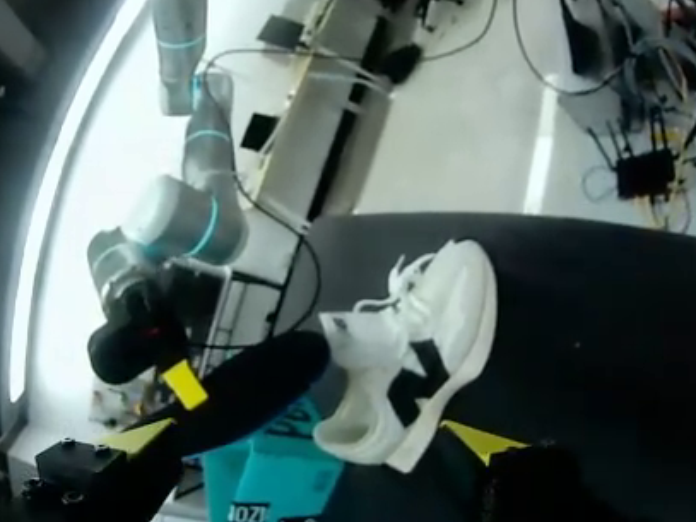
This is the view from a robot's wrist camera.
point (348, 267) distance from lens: 74.1 cm.
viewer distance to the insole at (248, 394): 27.2 cm.
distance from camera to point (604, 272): 26.2 cm.
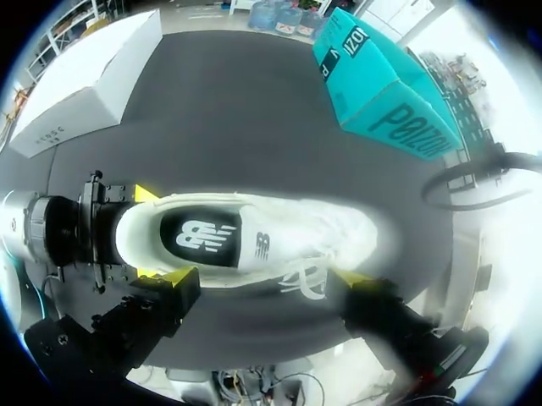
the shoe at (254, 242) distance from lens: 17.6 cm.
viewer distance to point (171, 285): 6.8 cm.
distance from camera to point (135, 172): 20.0 cm.
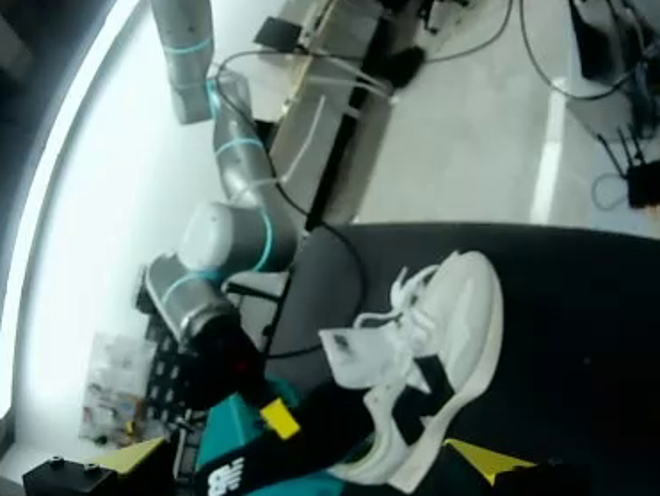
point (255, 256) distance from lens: 55.3 cm.
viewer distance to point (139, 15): 273.8 cm.
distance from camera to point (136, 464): 7.4 cm.
